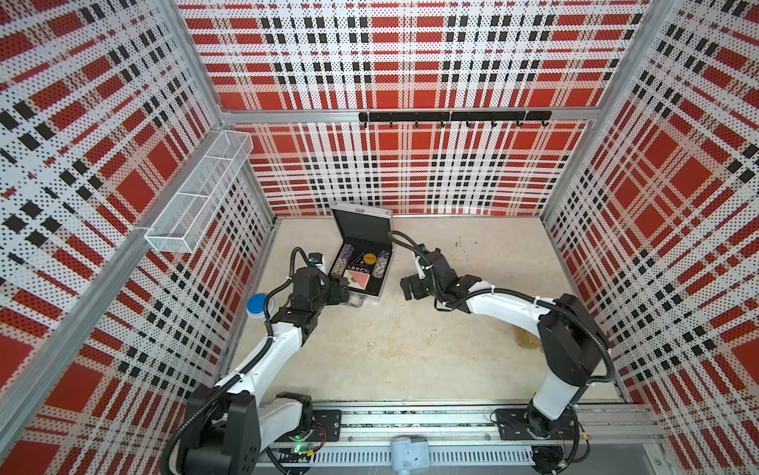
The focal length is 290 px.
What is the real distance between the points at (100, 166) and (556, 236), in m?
1.39
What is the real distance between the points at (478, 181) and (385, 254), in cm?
47.8
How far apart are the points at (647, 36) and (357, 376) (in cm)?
118.7
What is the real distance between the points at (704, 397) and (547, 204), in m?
0.78
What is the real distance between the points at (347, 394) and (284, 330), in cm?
34.7
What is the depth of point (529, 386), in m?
0.82
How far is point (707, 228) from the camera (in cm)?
62.2
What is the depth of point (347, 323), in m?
0.93
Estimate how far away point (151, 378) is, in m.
0.66
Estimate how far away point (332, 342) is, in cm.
90.2
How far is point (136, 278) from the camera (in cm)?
63.1
